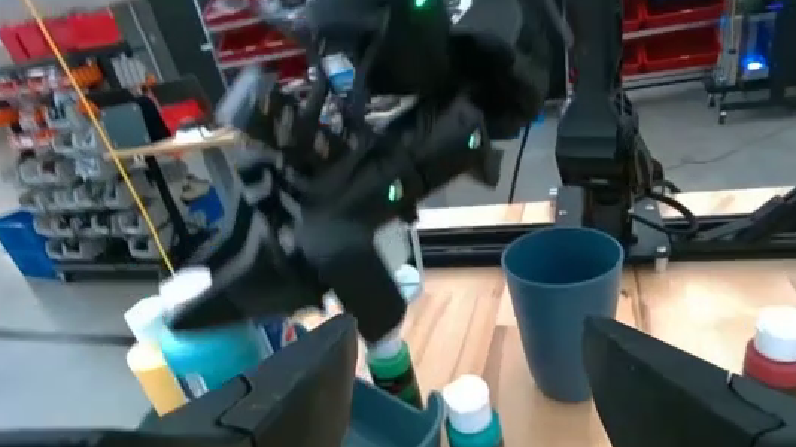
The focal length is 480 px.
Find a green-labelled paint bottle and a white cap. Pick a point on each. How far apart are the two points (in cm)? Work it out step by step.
Green-labelled paint bottle: at (473, 425), depth ≈ 28.2 cm
White cap: at (465, 394), depth ≈ 28.5 cm
Difference in the image plane ≈ 1.8 cm
Depth difference = 28.5 − 28.2 = 0.3 cm
Total distance = √(difference in the image plane² + depth difference²) = √(1.8² + 0.3²) = 1.8 cm
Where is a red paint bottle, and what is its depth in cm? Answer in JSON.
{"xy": [777, 364], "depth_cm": 28.5}
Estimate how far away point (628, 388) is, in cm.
8.6
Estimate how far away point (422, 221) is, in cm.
72.9
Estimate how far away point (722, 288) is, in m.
0.478
